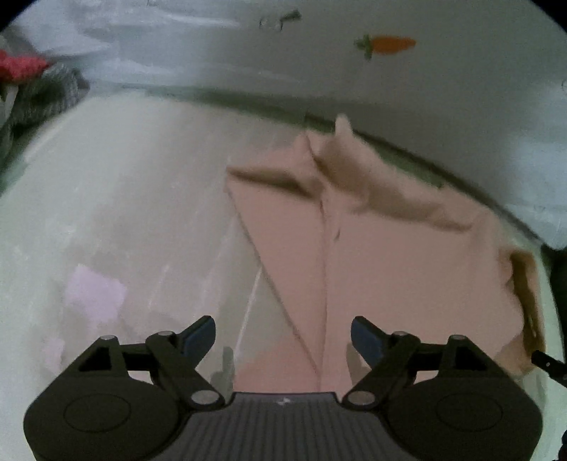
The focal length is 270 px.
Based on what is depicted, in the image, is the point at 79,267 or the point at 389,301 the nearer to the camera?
the point at 79,267

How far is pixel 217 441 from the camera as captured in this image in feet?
0.146

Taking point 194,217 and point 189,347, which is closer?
point 189,347

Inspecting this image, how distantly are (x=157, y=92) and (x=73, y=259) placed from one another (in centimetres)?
27.7

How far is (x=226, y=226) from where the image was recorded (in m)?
0.223

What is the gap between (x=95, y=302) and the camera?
15.9 centimetres

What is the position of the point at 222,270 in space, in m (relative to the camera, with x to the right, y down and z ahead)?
(-0.049, 0.009, 0.203)

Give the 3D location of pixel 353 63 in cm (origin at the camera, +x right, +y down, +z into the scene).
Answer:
(7.8, -22.6, 24.1)

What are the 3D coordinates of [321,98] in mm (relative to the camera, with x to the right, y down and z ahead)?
(45, -207, 298)

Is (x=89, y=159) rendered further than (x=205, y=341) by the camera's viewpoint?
Yes

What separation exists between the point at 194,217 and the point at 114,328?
4.51 inches

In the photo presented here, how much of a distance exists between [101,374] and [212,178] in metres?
0.218

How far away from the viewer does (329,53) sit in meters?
0.235

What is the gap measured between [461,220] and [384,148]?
0.161 metres

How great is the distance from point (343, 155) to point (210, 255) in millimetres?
157

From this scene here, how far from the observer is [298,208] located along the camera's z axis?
10.01 inches

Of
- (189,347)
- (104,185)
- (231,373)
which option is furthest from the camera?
(104,185)

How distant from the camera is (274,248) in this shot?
0.224 meters

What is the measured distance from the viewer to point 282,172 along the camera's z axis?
0.262 m

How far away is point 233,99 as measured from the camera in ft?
1.051

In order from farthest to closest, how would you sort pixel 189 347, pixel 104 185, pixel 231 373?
pixel 104 185
pixel 231 373
pixel 189 347

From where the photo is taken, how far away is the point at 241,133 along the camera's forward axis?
0.294m

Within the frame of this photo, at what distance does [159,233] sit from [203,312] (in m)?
0.077
